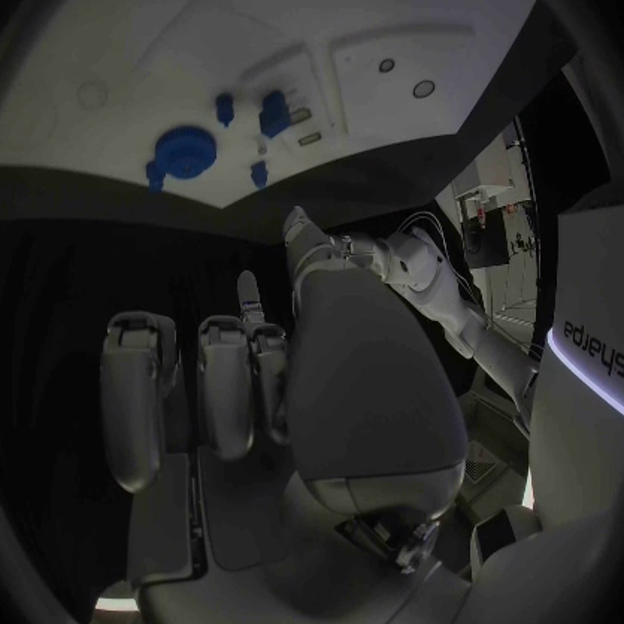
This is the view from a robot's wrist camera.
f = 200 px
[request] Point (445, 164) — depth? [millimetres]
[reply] Somewhere near 293 millimetres.
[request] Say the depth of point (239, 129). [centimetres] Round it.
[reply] 15 centimetres from the camera.
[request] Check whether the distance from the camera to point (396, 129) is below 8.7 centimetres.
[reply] no
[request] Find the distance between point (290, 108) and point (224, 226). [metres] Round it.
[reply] approx 0.35 metres
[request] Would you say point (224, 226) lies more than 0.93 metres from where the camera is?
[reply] no
